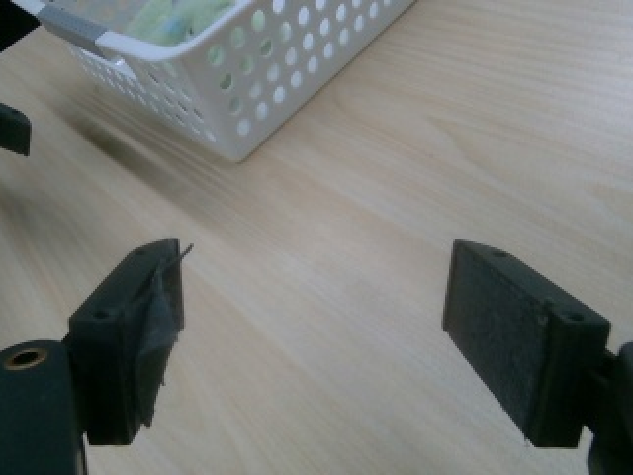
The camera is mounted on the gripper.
the basket at (252, 78) depth estimate: 22.6 centimetres
camera depth of point (426, 452): 15.8 centimetres
farther from camera (point (165, 210) vs point (222, 90)): point (165, 210)
point (262, 341) range from camera: 19.2 centimetres
